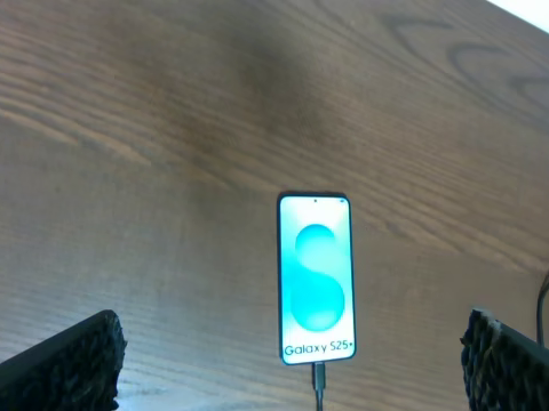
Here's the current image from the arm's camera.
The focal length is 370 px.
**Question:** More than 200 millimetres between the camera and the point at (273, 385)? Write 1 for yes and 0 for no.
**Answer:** 1

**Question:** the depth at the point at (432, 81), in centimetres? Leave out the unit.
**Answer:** 43.6

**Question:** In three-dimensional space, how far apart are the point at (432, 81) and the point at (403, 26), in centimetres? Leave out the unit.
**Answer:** 7.5

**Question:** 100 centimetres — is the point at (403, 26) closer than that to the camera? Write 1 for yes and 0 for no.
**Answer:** 1

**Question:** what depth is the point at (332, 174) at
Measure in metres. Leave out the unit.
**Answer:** 0.382

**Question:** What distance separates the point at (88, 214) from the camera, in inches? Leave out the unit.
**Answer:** 12.6

